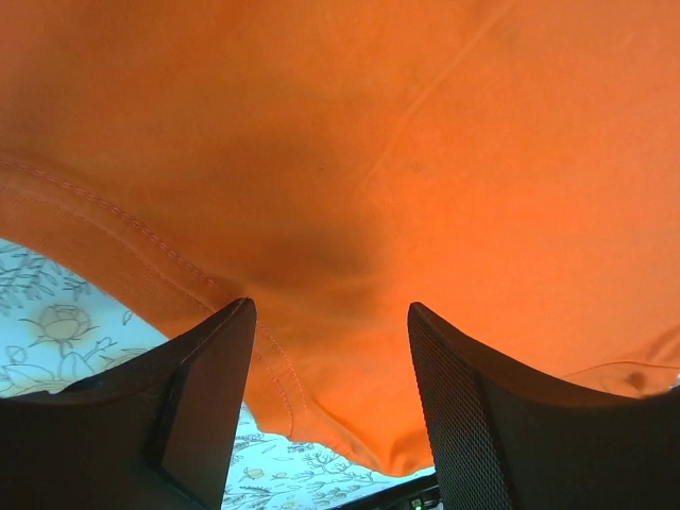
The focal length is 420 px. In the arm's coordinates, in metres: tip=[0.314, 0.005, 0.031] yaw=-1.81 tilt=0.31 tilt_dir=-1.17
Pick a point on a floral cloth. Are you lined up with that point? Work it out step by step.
Floral cloth: pixel (65, 332)
Going straight down, the gripper lands at: (318, 280)
Gap right in the picture ≈ -0.095 m
Gap up in the picture ≈ -0.009 m
Picture right, in the arm's axes = (cos(yaw), sin(yaw)) = (cos(-1.81), sin(-1.81)) = (-0.237, -0.972)
Picture up, in the arm's axes = (-sin(yaw), cos(yaw)) = (0.972, -0.237)
Move = gap right × picture right + gap up × picture up = -0.095 × (-0.237, -0.972) + (-0.009) × (0.972, -0.237) = (0.014, 0.094) m
Target = tip + move = (0.314, 0.005) + (0.014, 0.094) = (0.328, 0.099) m
Length of the move = √(0.014² + 0.094²) = 0.095 m
Lined up (within 0.02 m)? 0.095 ≥ 0.02, so no
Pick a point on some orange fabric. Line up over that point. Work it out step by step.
Orange fabric: pixel (336, 162)
Going straight down, the gripper lands at: (318, 280)
Gap right in the picture ≈ 0.007 m
Gap up in the picture ≈ 0.048 m
Picture right, in the arm's axes = (cos(yaw), sin(yaw)) = (cos(-1.81), sin(-1.81)) = (-0.237, -0.972)
Picture up, in the arm's axes = (-sin(yaw), cos(yaw)) = (0.972, -0.237)
Move = gap right × picture right + gap up × picture up = 0.007 × (-0.237, -0.972) + 0.048 × (0.972, -0.237) = (0.045, -0.018) m
Target = tip + move = (0.314, 0.005) + (0.045, -0.018) = (0.359, -0.013) m
Length of the move = √(0.045² + (-0.018)²) = 0.048 m
Lined up already (within 0.02 m)? 0.048 ≥ 0.02, so no
